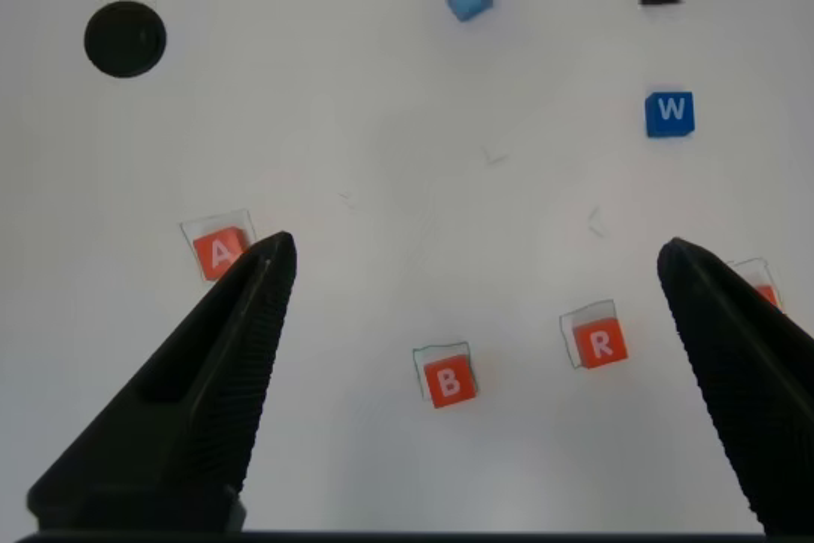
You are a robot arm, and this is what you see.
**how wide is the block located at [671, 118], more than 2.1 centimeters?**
Yes.

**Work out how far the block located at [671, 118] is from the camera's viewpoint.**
About 352 millimeters.

